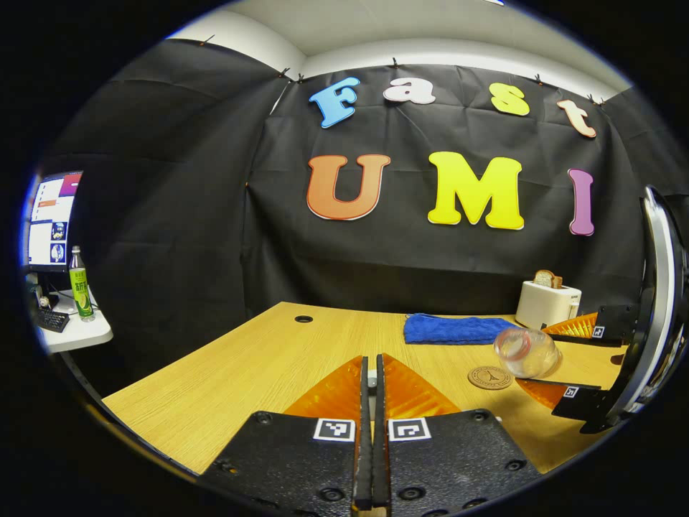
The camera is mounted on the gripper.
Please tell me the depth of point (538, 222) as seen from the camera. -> 55.1cm.
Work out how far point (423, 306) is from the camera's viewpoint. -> 69.7cm.
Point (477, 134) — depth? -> 61.9cm.
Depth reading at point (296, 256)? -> 81.3cm.
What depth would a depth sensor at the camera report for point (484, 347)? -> 42.8cm.
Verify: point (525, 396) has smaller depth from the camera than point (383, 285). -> Yes.
